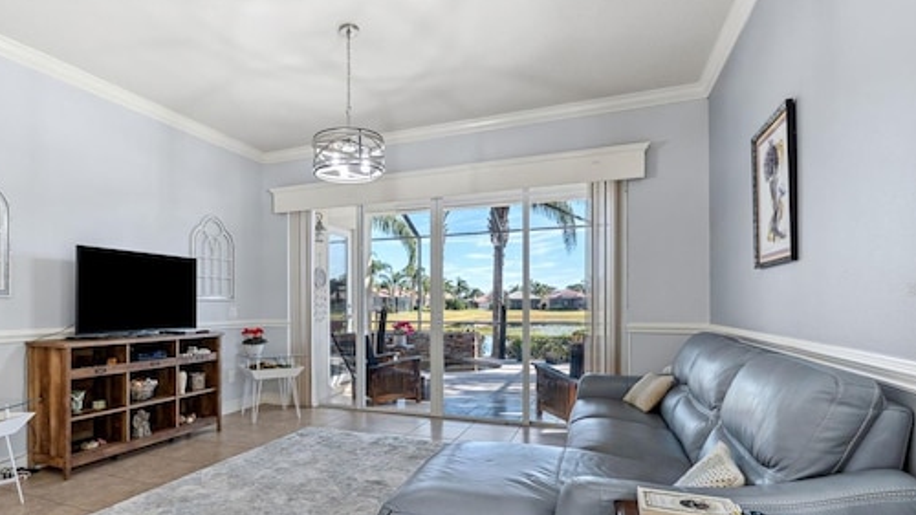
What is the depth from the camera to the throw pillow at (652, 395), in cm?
336.1
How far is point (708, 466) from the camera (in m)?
1.674
